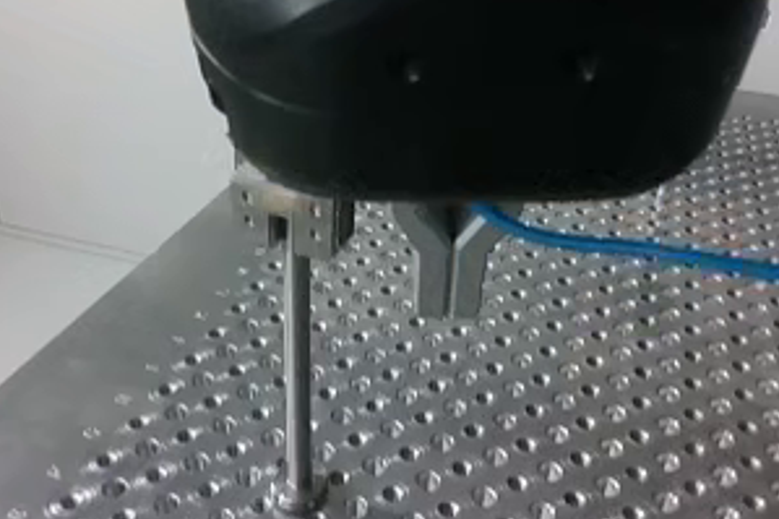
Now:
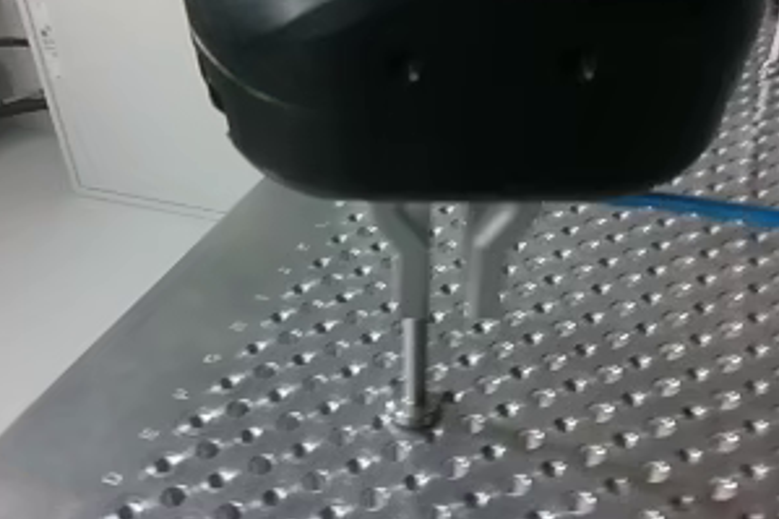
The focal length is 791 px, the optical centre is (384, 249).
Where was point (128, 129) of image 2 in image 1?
[52, 167]
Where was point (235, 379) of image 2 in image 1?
[114, 456]
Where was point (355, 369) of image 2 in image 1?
[242, 446]
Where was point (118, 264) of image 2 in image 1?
[33, 306]
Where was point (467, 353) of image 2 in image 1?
[357, 432]
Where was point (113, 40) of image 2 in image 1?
[40, 77]
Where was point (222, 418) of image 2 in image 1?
[96, 499]
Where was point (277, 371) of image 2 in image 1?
[159, 448]
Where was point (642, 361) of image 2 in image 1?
[531, 443]
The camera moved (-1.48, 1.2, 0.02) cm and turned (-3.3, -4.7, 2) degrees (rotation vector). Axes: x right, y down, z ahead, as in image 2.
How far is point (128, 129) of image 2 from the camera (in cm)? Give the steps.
In image 1: (52, 167)
Lens distortion: small
Corrected for the turn = (52, 167) rotated by (3.3, 4.7, -2) degrees = (121, 134)
Parallax in x = 121 − 128 = -7 px, too small to triangulate
Depth by eye ≈ 164.4 cm
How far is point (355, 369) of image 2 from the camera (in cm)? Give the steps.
In image 1: (242, 446)
Lens distortion: small
Corrected for the turn = (242, 446) rotated by (3.3, 4.7, -2) degrees = (315, 400)
Parallax in x = 315 − 355 = -40 px
Pixels from centre = 315 − 384 = -69 px
Depth = (focal length × move right − pixels from centre × move ahead) ÷ parallax = (791 × (-1.48) − (-69) × 0.02) ÷ (-40) = (-1170.68 − (-1.38)) ÷ (-40) = -1169.3 ÷ (-40) = 29.2 cm
